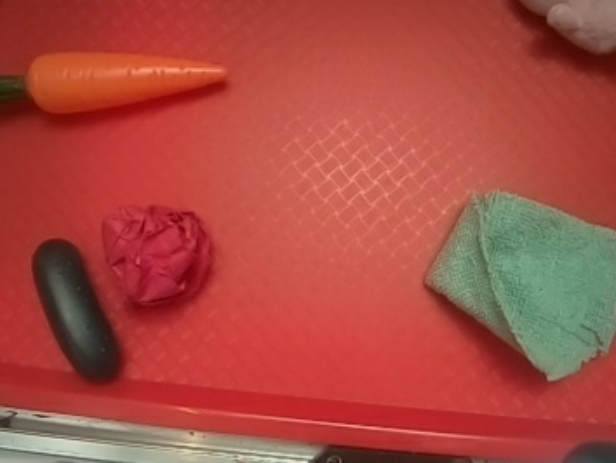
Can you tell how far the spot at pixel (x=430, y=256) is from the camera? -> 11.2 inches
Could you tell me how far apart the spot at pixel (x=37, y=340) and the carrot at (x=119, y=80) really are? -> 5.3 inches
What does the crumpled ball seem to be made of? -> Crumpled paper
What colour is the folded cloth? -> The folded cloth is green.
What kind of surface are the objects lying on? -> A red textured tray
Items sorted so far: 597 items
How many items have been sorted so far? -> 597 items
